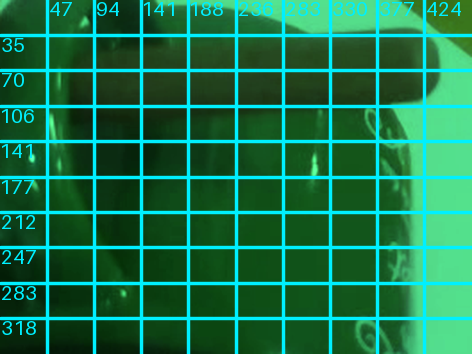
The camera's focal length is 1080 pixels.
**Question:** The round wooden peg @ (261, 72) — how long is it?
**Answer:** ~4.8 cm.

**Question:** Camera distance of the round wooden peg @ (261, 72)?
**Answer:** ~13.4 cm.

